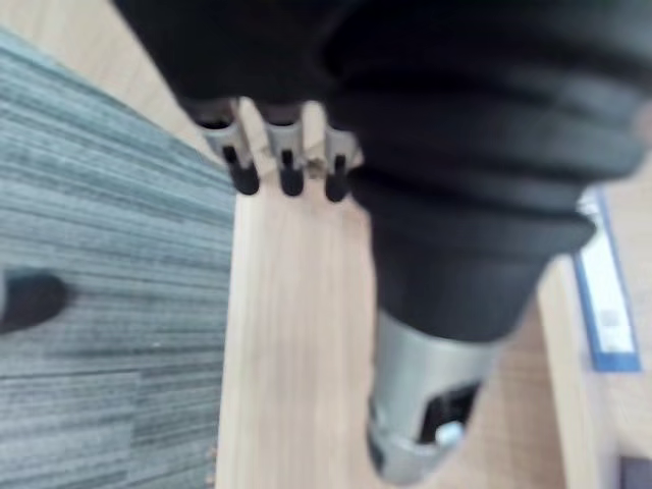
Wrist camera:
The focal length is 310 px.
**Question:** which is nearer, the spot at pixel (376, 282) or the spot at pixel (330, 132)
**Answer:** spot at pixel (376, 282)

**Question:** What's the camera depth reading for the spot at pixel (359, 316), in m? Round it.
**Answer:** 0.65

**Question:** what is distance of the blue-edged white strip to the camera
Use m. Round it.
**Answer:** 0.29

